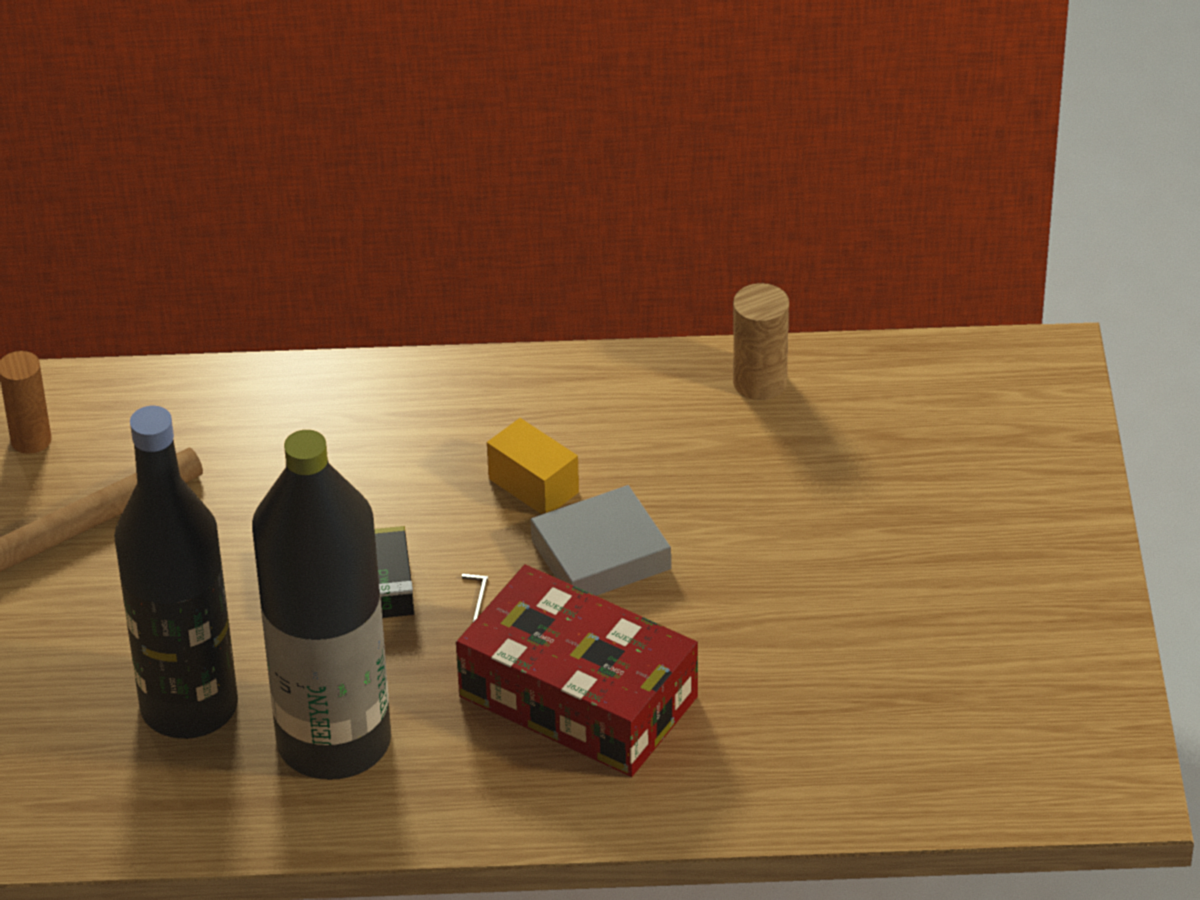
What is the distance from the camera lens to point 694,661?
299.8cm

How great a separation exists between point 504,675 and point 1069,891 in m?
1.138

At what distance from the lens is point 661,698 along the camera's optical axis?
296.8 cm

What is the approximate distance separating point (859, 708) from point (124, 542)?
576 millimetres

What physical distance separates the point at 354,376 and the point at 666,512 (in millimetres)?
305

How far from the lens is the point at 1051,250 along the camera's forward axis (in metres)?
4.635

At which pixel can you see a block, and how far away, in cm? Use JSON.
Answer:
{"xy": [533, 467], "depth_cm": 315.6}

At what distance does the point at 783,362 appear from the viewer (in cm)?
325.1

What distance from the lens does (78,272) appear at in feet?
12.175

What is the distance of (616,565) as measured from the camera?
309.9cm

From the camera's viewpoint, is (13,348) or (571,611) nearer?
(571,611)

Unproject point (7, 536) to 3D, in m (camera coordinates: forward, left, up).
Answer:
(3.135, 0.469, -0.069)

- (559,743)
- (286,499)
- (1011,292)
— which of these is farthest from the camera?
(1011,292)

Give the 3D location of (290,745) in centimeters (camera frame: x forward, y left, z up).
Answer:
(297.0, 23.2, -22.2)

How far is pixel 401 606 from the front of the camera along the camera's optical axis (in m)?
3.091

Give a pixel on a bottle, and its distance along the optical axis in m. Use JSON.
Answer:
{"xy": [173, 592], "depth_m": 2.900}

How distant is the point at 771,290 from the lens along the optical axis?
323.0 centimetres

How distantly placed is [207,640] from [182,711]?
73 mm

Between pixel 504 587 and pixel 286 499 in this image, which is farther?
pixel 504 587
